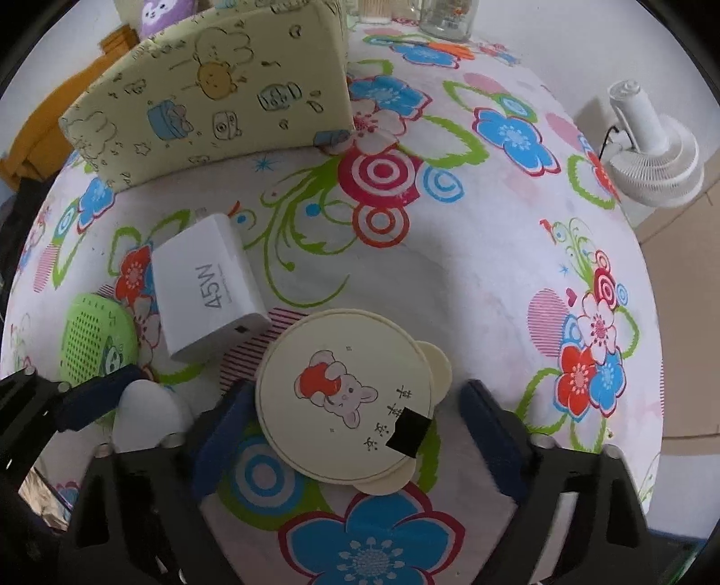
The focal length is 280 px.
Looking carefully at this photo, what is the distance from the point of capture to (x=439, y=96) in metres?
0.18

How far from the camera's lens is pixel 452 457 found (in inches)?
4.15

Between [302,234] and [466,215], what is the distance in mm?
90

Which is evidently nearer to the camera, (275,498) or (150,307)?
(275,498)

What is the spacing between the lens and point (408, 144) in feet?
0.51

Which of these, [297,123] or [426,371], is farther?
[297,123]

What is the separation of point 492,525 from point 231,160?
26.4 cm

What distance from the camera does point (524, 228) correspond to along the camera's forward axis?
0.14 meters

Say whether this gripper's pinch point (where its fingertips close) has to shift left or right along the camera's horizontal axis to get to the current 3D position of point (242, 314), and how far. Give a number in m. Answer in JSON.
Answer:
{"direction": "left", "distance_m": 0.044}

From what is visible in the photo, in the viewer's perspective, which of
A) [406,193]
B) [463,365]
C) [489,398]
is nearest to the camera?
[489,398]

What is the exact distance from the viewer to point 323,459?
9.8 centimetres

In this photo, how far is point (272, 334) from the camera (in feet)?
0.40

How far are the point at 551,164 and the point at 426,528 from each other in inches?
10.11

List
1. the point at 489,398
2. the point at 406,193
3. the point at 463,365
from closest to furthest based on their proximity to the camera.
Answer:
the point at 489,398, the point at 463,365, the point at 406,193

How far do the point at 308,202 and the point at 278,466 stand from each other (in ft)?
0.44

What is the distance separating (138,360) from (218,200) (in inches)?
4.13

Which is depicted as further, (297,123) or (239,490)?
(297,123)

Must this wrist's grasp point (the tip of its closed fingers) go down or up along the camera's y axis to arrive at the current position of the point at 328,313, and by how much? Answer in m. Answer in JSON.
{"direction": "up", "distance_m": 0.034}

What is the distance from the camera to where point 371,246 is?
0.440ft

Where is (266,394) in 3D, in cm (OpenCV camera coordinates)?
(-3.8, 3.6, 10.6)

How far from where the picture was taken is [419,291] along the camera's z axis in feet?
0.42

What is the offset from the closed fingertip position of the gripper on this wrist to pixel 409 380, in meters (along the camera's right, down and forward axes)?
(0.020, -0.008, -0.021)

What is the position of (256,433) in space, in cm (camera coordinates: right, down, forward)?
(-4.5, 5.6, 10.8)

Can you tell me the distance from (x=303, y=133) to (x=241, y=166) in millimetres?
47

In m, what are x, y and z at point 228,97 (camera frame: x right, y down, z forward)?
(-0.069, -0.111, 0.103)

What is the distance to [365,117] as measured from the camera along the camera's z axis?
16.6 cm

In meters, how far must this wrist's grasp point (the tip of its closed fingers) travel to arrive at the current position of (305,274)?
0.06
